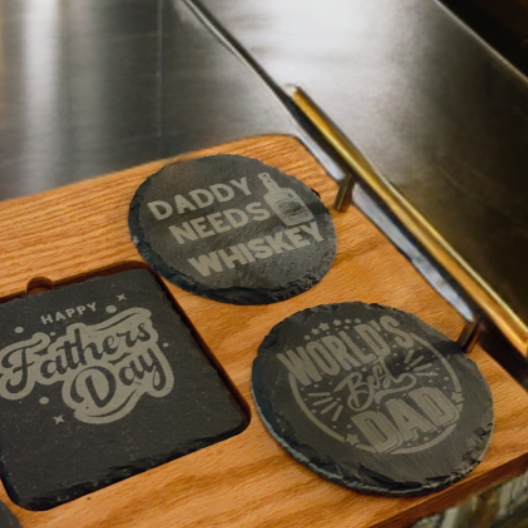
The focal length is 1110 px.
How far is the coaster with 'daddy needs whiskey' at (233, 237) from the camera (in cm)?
63.6
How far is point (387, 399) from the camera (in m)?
0.55
